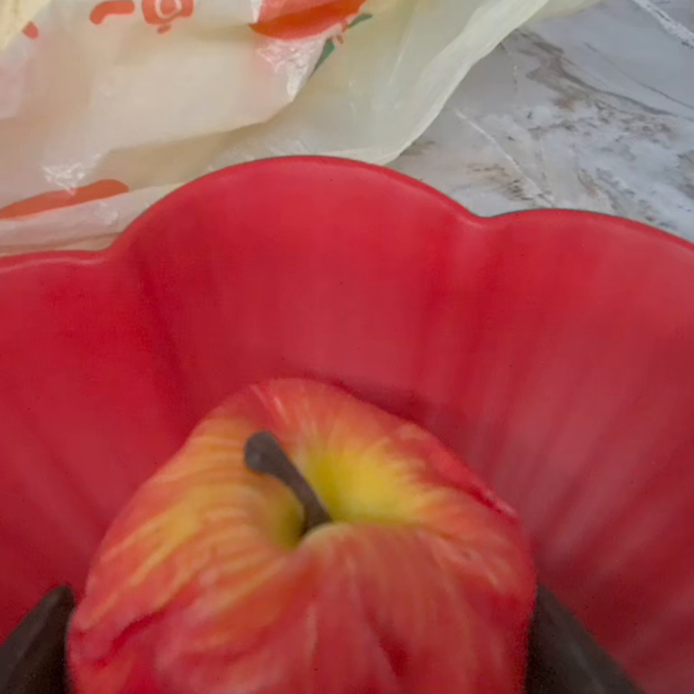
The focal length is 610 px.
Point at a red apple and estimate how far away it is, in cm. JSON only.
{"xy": [301, 658], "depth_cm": 6.5}
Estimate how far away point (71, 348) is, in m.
0.13
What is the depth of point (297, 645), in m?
0.07
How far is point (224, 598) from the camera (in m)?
0.07
